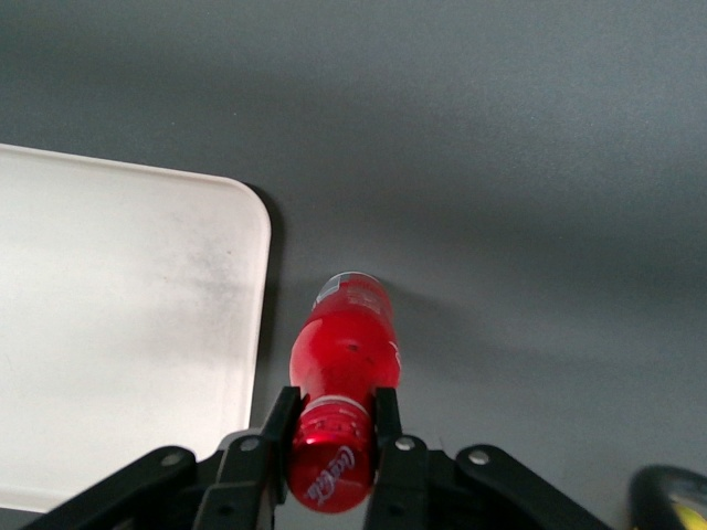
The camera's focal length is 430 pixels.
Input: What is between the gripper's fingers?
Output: A red Coca-Cola bottle is between the gripper's fingers.
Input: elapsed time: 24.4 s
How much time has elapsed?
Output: The elapsed time is 24.4 s.
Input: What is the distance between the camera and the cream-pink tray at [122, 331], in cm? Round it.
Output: 31 centimetres
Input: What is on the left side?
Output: It is a pale, shallow tray with rounded corners.
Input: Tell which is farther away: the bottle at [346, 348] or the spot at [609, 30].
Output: the spot at [609, 30]
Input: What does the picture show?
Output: A black gripper is around a red Coca-Cola bottle beside a whitish tray on a grey surface.
